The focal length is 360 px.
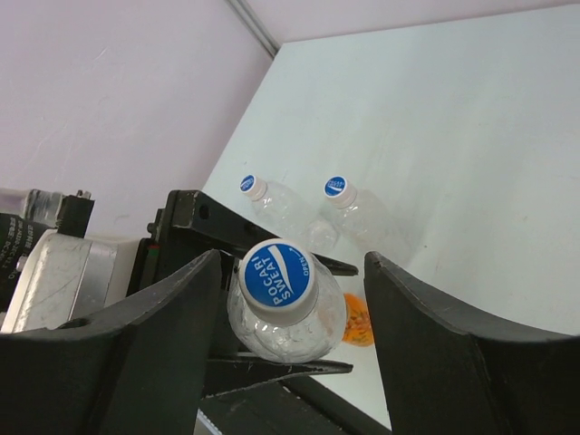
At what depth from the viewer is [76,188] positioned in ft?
2.420

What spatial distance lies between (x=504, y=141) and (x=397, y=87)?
0.237 meters

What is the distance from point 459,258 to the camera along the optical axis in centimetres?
48.9

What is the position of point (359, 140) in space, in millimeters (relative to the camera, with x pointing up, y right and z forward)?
(150, 124, 674)

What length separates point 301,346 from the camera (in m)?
0.168

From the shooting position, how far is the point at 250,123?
2.920ft

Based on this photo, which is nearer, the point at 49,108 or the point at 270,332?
the point at 270,332

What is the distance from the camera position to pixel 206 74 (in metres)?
0.885

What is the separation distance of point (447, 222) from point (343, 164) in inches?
8.97

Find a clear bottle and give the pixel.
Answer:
(283,208)

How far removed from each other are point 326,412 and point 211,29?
34.02 inches

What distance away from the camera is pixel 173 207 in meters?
0.177

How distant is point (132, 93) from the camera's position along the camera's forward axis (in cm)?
77.1

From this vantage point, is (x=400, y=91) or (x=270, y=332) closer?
(x=270, y=332)

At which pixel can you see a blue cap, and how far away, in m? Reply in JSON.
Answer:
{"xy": [249, 185], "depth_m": 0.467}

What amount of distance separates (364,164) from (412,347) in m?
0.579

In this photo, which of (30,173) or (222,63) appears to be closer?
(30,173)

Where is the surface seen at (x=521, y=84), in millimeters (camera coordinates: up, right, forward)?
(209, 353, 543)

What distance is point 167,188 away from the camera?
88.8 cm
